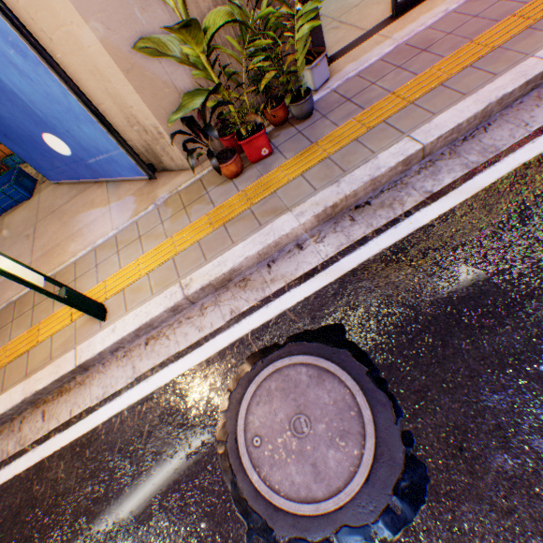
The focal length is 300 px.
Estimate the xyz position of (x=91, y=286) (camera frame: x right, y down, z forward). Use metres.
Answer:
(-2.24, 0.19, 3.64)

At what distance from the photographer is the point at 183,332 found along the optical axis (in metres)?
3.05

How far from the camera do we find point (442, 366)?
2.15m

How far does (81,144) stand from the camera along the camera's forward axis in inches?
158

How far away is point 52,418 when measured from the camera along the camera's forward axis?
309 centimetres

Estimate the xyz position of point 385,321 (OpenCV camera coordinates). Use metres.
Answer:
(0.91, 0.40, 2.43)

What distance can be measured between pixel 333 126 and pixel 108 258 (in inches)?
128

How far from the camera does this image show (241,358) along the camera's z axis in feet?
8.89

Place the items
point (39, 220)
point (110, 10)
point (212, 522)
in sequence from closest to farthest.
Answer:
point (212, 522) → point (110, 10) → point (39, 220)

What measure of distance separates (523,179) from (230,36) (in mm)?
3196

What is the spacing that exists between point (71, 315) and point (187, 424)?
2.07 metres

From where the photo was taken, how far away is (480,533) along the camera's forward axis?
1.70m

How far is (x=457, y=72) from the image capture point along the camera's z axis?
10.6 feet

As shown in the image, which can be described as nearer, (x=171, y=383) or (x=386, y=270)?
(x=386, y=270)

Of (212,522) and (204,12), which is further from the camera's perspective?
(204,12)

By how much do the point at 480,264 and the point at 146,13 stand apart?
3.75 meters

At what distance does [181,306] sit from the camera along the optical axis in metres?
3.10

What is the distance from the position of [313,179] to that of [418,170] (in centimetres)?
103

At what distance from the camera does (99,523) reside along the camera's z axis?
242 cm

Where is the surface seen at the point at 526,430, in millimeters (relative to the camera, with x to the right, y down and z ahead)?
(1513, 943, 1846)

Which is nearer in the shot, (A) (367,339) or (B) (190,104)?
(A) (367,339)

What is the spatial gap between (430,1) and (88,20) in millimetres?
4299

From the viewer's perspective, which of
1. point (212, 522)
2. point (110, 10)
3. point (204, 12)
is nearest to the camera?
point (212, 522)
